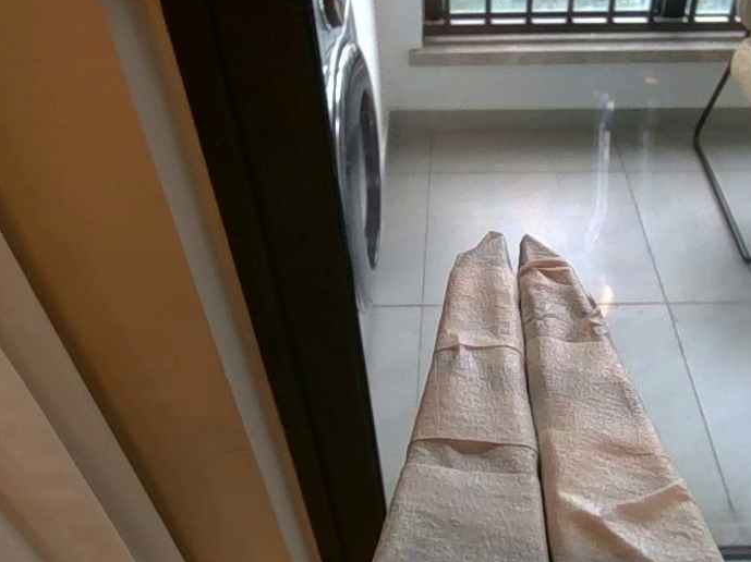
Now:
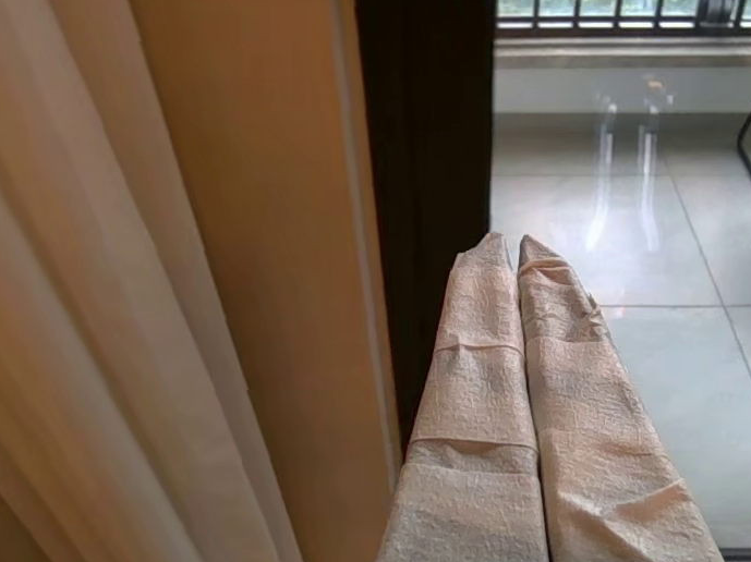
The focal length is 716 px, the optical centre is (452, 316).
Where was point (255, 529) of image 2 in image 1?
[106, 535]
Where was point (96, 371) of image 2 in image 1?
out of view
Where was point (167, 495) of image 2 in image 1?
[1, 500]
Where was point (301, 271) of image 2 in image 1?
[129, 275]
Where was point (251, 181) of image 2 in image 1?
[59, 184]
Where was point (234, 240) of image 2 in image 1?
[56, 244]
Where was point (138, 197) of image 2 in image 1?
out of view
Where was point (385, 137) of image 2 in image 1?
[214, 138]
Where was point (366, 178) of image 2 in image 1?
[202, 179]
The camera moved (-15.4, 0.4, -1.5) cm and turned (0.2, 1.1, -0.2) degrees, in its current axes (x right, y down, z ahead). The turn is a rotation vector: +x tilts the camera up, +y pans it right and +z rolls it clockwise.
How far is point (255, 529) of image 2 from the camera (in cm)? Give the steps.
In image 1: (106, 535)
Lens distortion: small
With the camera's turn undone = (106, 535) rotated by (-0.2, -1.1, 0.2) degrees = (88, 539)
Disparity in x = 88 - 255 = -167 px
Pixels from centre = 88 - 452 = -364 px
Depth = (focal length · move right - pixels from centre · move ahead) / disparity = (716 · (-15.4) - (-364) · (-1.5)) / (-167) = (-11026.4 - 546) / (-167) = -11572.4 / (-167) = 69.3 cm
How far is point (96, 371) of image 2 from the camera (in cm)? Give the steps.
In image 1: out of view, so can't triangulate
Depth by eye ≈ 51.9 cm
